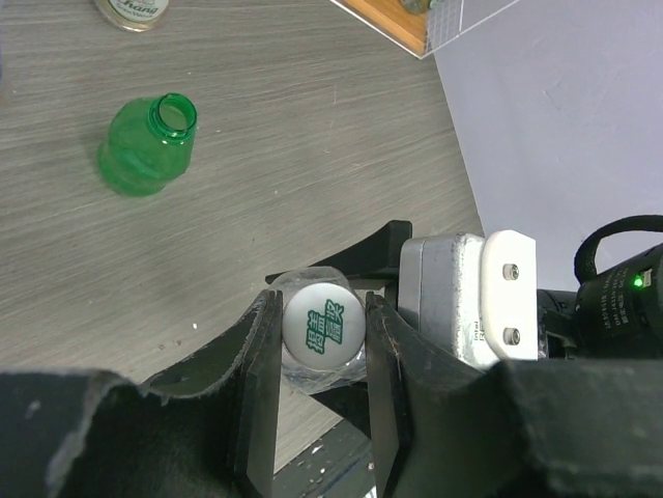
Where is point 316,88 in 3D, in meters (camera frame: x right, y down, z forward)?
(-0.020, -0.207, 0.518)

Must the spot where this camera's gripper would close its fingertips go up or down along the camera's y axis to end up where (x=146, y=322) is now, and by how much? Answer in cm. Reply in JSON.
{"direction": "down", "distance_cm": 4.9}

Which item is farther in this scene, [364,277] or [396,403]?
[364,277]

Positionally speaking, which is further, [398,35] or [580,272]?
[398,35]

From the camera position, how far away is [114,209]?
371mm

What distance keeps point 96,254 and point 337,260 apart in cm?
25.2

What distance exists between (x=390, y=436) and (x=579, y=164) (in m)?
0.663

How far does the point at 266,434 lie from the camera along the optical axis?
0.323 ft

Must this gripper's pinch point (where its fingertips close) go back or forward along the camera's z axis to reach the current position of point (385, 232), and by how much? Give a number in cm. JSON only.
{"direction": "forward", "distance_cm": 3.8}

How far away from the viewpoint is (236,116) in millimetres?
450

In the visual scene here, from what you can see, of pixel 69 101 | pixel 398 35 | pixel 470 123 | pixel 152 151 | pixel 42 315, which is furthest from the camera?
pixel 470 123

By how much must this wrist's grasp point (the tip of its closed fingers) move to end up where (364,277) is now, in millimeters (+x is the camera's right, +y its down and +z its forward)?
(19, -5, 54)

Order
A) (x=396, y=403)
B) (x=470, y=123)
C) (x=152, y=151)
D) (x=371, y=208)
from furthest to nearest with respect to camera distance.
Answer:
(x=470, y=123), (x=371, y=208), (x=152, y=151), (x=396, y=403)

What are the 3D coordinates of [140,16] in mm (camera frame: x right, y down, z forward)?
(-171, -209, 358)

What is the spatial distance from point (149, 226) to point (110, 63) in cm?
15.6

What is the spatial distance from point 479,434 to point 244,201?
0.428m

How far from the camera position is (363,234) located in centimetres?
54.8

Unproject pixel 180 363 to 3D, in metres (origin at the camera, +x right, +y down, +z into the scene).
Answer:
(-0.031, 0.023, 0.084)

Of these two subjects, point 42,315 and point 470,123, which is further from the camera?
point 470,123

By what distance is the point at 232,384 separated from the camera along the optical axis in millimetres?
69

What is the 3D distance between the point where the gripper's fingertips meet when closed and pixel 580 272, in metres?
0.135

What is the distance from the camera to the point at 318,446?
482 millimetres

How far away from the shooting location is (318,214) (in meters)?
0.507

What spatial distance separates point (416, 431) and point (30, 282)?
37.5 cm

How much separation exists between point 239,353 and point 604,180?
0.668m

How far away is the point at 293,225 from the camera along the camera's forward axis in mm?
484

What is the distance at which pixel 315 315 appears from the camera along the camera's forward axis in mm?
137
